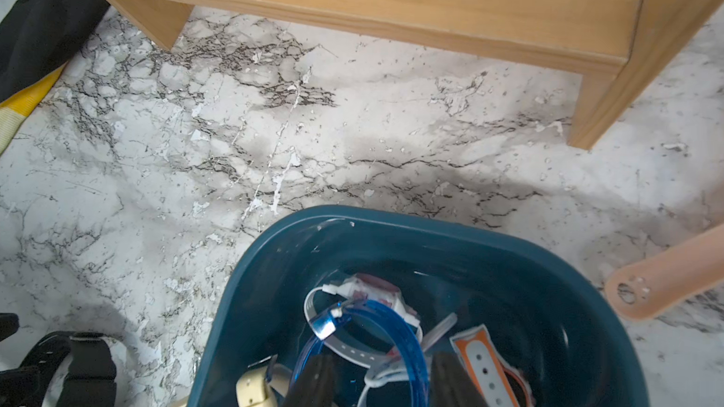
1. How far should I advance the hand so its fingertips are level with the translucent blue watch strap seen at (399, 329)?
4.3 centimetres.
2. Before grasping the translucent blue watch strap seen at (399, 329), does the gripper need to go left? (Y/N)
N
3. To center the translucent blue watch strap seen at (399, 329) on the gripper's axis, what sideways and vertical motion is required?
Right by 1.2 centimetres and down by 3.1 centimetres.
